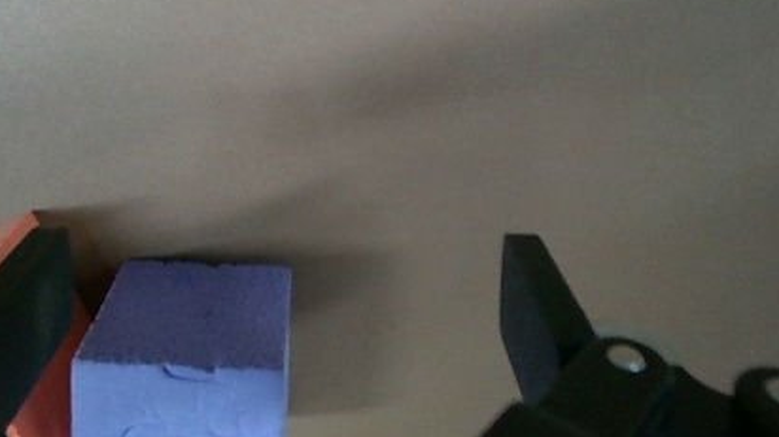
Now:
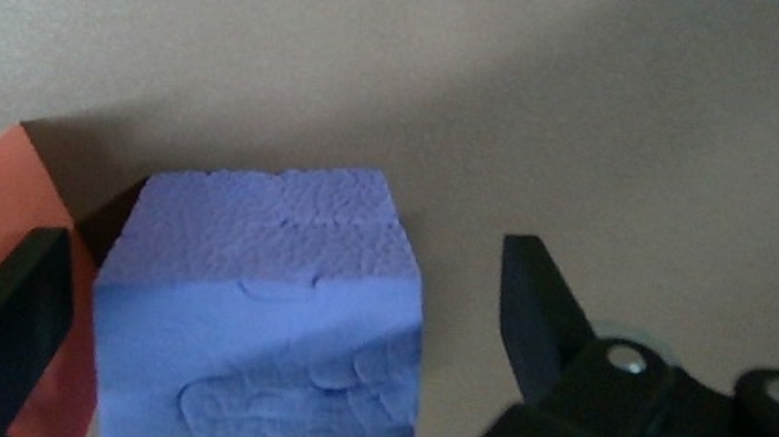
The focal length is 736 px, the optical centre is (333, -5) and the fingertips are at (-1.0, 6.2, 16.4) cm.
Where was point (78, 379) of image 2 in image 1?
[57, 432]
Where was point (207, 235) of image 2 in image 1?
[152, 321]
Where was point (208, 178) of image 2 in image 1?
[164, 268]
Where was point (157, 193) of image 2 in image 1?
[125, 279]
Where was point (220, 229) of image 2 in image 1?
[162, 316]
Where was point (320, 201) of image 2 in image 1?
[237, 296]
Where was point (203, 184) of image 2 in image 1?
[159, 273]
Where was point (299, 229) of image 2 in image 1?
[216, 321]
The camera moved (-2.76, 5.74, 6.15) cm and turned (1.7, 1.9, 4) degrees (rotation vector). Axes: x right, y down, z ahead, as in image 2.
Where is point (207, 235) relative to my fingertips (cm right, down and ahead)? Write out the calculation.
Match in image 1: (152, 321)
Lens distortion: small
With the camera's turn undone = (152, 321) rotated by (-1.7, -1.9, -4) degrees = (148, 363)
Shift in y = 363 − 235 = 128 px
Pixels from centre = 363 − (-5) = 368 px
Depth = (focal length × move down − pixels from centre × move ahead) / shift = (736 × 5.74 − 368 × 6.15) / 128 = (4224.64 − 2263.2) / 128 = 1961.44 / 128 = 15.3 cm
Right of the camera = (x − centre x) × depth / focal length = (207 − 333) × 15.3 / 736 = -2.6 cm
Down from the camera = (y − centre y) × depth / focal length = (235 − (-5)) × 15.3 / 736 = 5.0 cm
Offset = (right, down, depth) − fingertips = (-2.6, 5.0, 15.3) − (-1.0, 6.2, 16.4) = (-1.6, -1.2, -1.1) cm
Between the fingers? maybe
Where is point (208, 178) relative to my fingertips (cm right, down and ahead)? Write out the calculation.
Match in image 1: (164, 268)
Lens distortion: small
With the camera's turn undone = (164, 268) rotated by (-1.7, -1.9, -4) degrees = (157, 308)
Shift in y = 308 − 178 = 130 px
Pixels from centre = 308 − (-5) = 313 px
Depth = (focal length × move down − pixels from centre × move ahead) / shift = (736 × 5.74 − 313 × 6.15) / 130 = (4224.64 − 1924.95) / 130 = 2299.69 / 130 = 17.7 cm
Right of the camera = (x − centre x) × depth / focal length = (208 − 333) × 17.7 / 736 = -3.0 cm
Down from the camera = (y − centre y) × depth / focal length = (178 − (-5)) × 17.7 / 736 = 4.4 cm
Offset = (right, down, depth) − fingertips = (-3.0, 4.4, 17.7) − (-1.0, 6.2, 16.4) = (-2.0, -1.8, 1.3) cm
Between the fingers? maybe
